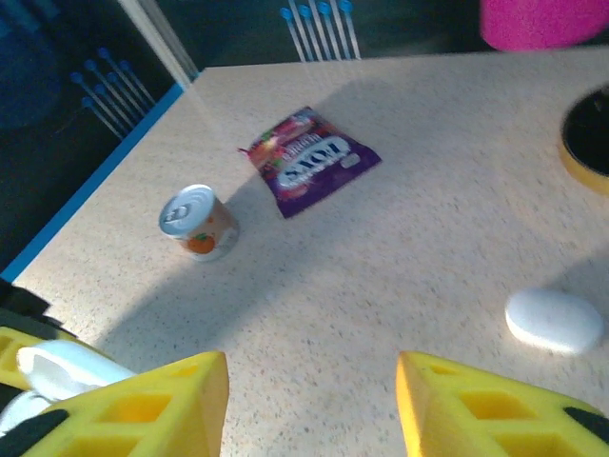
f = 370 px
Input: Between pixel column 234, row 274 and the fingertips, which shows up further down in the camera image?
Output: The fingertips.
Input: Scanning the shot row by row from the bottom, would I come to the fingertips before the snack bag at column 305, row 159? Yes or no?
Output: Yes.
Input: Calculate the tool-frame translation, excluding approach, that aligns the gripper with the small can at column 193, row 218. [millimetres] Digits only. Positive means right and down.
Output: (-130, 100)
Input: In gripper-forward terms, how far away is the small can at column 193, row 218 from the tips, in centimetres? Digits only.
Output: 31.6
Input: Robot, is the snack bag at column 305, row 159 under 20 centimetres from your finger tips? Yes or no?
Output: No.
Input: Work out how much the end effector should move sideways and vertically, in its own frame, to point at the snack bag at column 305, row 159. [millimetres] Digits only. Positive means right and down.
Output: (-3, 49)
